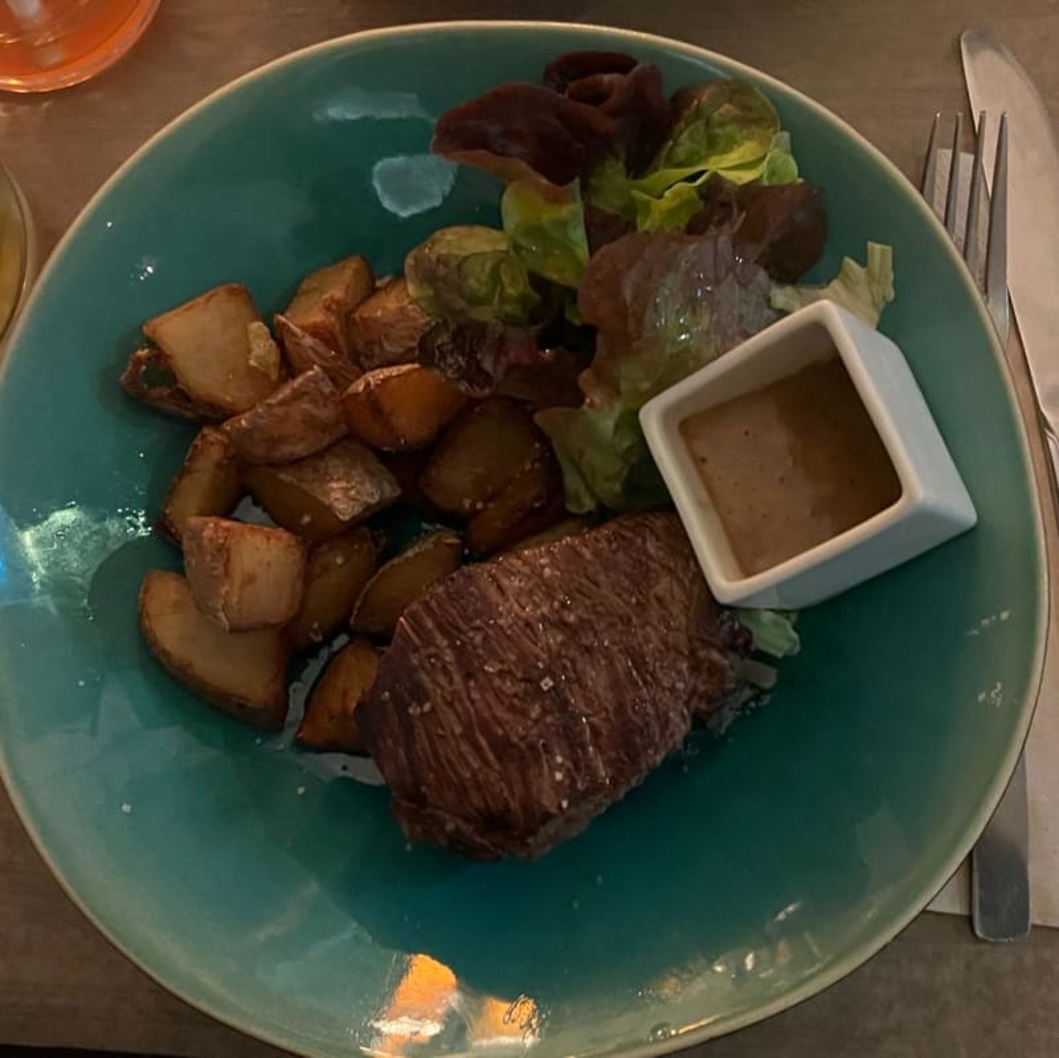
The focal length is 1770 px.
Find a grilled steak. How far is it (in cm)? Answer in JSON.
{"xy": [544, 686], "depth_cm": 40.7}
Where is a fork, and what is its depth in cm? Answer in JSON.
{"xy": [966, 224], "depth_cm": 45.7}
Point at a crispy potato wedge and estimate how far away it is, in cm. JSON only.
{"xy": [215, 653], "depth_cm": 44.2}
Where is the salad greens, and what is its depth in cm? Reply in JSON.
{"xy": [624, 253], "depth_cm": 40.8}
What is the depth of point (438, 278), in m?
0.440
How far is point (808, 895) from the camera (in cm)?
41.4
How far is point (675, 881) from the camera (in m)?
0.428
